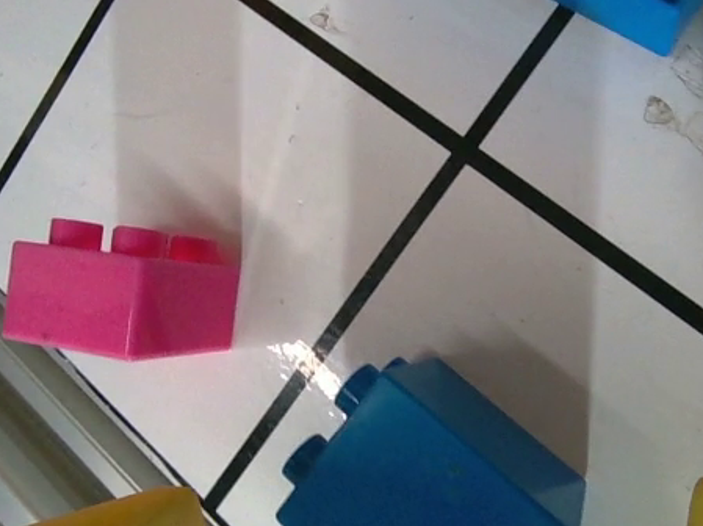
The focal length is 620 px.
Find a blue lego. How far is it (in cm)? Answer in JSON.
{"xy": [434, 507], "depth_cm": 9.4}
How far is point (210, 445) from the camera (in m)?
0.141
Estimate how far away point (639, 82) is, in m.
0.117
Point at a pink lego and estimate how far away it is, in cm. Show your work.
Pixel: (155, 296)
Edges: (114, 358), (130, 227)
Size in pixels = √((130 - 114)² + (358 - 227)²) = 132 px
Physical size ≈ 2.6 cm
Depth = focal length × physical size / size in pixels = 620 × 2.6 / 132 = 12.2 cm
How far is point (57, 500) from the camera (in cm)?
15.3
